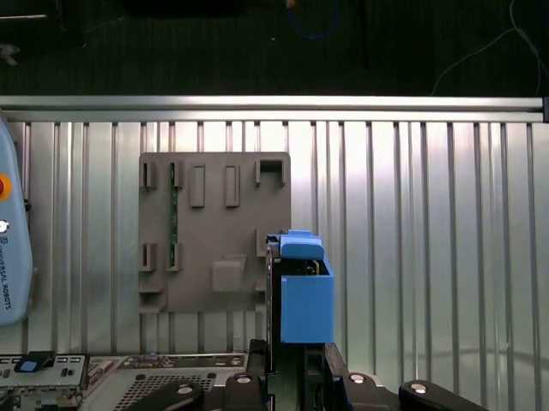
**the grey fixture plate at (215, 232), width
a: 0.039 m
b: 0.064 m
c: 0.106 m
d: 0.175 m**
d

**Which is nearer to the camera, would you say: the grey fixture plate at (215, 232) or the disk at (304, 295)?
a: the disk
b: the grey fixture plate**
a

